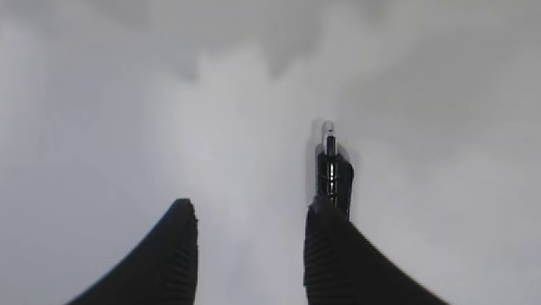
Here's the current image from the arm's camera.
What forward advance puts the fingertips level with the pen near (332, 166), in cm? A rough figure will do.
approx. 7 cm
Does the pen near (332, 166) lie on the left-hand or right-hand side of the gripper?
right
